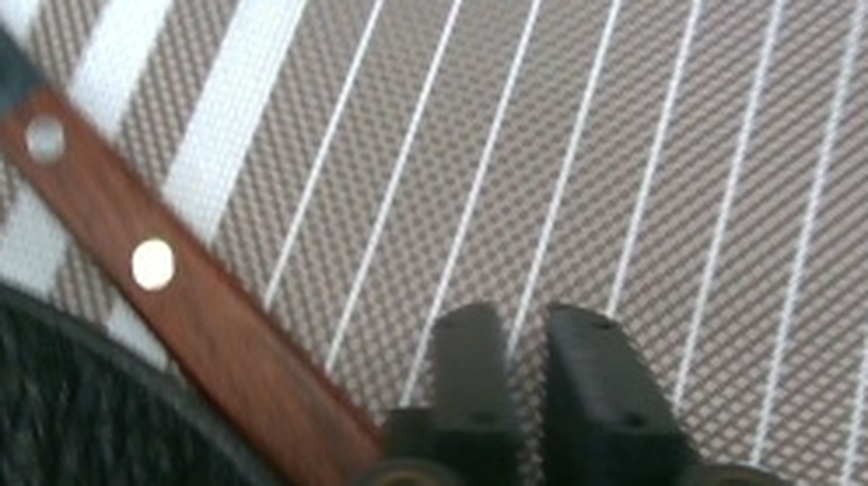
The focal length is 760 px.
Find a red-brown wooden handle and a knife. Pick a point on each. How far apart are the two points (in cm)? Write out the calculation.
Red-brown wooden handle: pixel (243, 361), depth ≈ 11.0 cm
Knife: pixel (295, 417), depth ≈ 9.3 cm
Offset in the image plane ≈ 1.3 cm
Depth offset = 11.0 - 9.3 = 1.7 cm
Total distance = √(offset in the image plane² + depth offset²) = √(1.3² + 1.7²) = 2.1 cm
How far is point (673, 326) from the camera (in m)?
0.119
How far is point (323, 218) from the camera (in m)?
0.124
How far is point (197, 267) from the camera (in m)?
0.114
